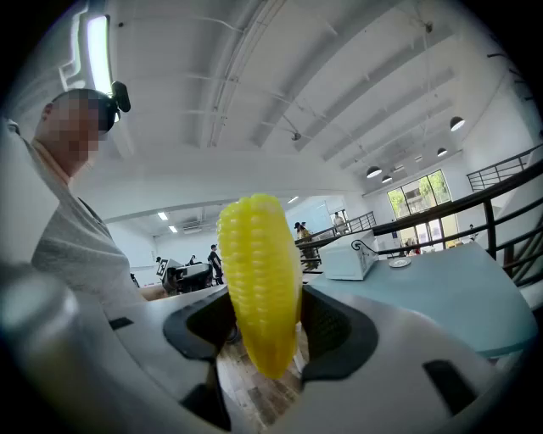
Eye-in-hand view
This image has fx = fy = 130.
Looking through the camera, the spot at pixel <361, 186> is about 6.35 metres away.
The camera's distance to the spot at pixel <216, 175> comes out to 2.30 metres.
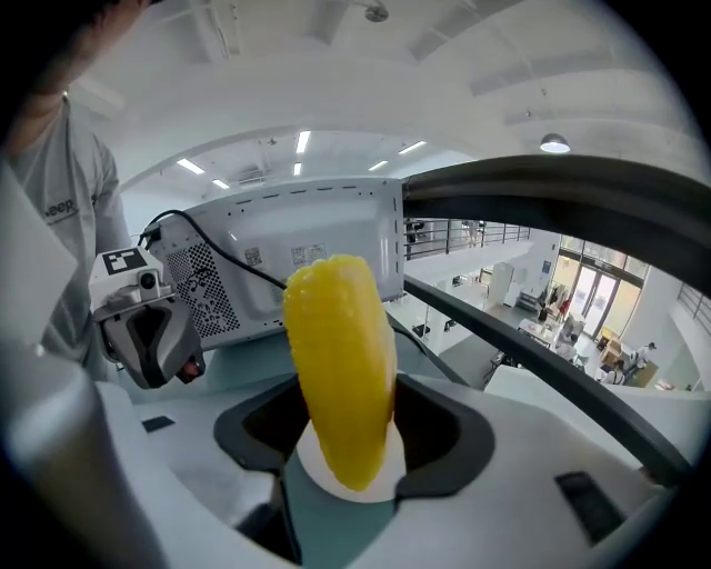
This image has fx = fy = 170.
Looking through the camera, the spot at pixel <300, 139> is about 2.68 metres away.
The camera's distance to the spot at pixel <413, 302> comes out to 4.01 metres.
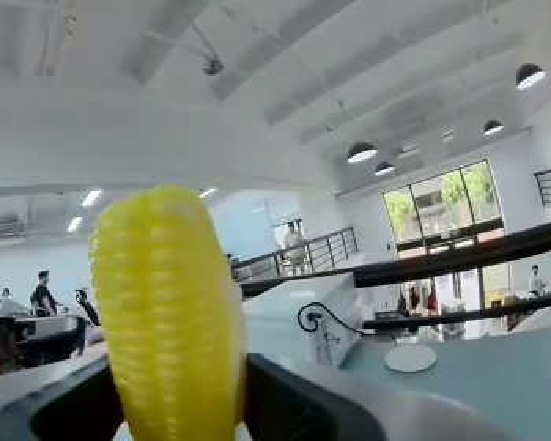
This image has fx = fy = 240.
Looking through the camera, the spot at pixel <281, 322> is about 0.59 metres away.
The camera's distance to the spot at pixel <77, 68> comes out to 1.73 metres.
